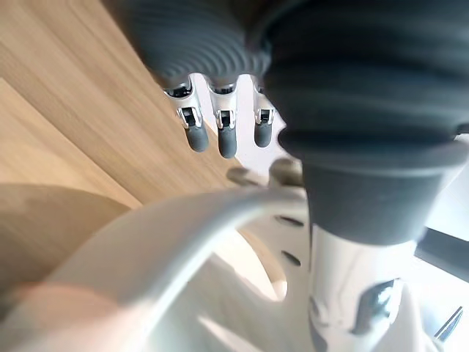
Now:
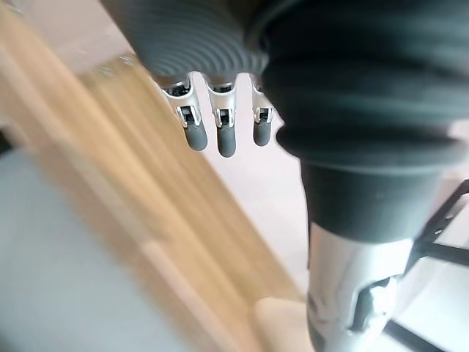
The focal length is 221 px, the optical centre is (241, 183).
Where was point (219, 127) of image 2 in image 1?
on the gripper
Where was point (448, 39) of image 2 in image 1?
on the gripper
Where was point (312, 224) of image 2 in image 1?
on the gripper
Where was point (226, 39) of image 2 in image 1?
on the gripper
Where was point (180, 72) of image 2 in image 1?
on the gripper
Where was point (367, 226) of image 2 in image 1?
on the gripper
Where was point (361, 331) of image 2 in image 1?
on the gripper
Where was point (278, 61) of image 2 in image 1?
on the gripper
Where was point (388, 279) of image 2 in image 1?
on the gripper
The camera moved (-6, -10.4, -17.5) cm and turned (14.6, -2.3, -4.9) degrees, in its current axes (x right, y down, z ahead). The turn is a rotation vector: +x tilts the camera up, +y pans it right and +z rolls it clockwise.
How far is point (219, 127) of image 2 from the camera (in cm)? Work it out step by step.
Match in image 1: it moves with the camera, so can't triangulate
Depth by eye ~ 15.5 cm
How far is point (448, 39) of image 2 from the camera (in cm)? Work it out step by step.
Match in image 1: it moves with the camera, so can't triangulate
Depth by eye ~ 3.7 cm
